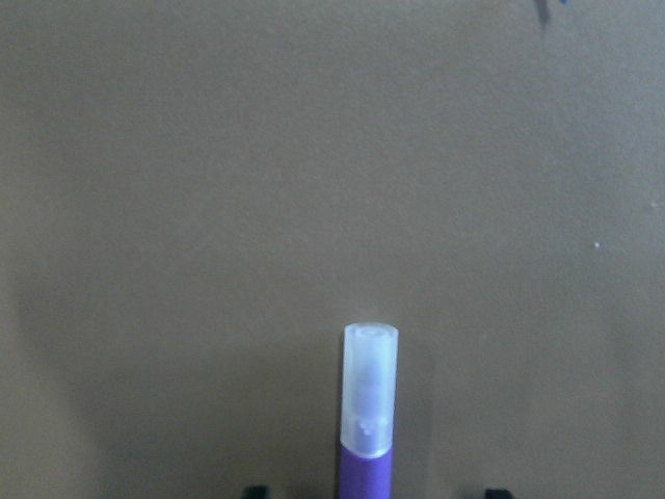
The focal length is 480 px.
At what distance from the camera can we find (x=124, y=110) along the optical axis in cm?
13.7

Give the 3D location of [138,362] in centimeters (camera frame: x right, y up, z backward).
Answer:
(-6.0, -3.5, -14.8)

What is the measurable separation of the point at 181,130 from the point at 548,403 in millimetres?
141

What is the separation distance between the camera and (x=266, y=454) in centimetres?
15.4

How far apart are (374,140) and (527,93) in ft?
0.15

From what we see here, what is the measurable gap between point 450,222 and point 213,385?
8.8 centimetres

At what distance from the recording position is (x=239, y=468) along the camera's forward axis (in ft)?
0.51

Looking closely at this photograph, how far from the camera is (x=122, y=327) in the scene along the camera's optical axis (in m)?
0.15

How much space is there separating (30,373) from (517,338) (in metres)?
0.15

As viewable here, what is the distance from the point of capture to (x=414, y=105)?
0.14 metres

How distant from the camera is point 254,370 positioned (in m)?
0.15

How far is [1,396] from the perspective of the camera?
0.15m

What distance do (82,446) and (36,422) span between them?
0.02m

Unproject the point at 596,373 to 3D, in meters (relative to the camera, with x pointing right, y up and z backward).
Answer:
(0.084, -0.040, -0.152)

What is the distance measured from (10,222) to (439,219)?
126 millimetres

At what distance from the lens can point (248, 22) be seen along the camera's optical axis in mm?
134

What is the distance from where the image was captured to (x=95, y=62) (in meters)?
0.13

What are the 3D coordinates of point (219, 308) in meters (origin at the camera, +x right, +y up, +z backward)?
(-0.035, -0.018, -0.146)
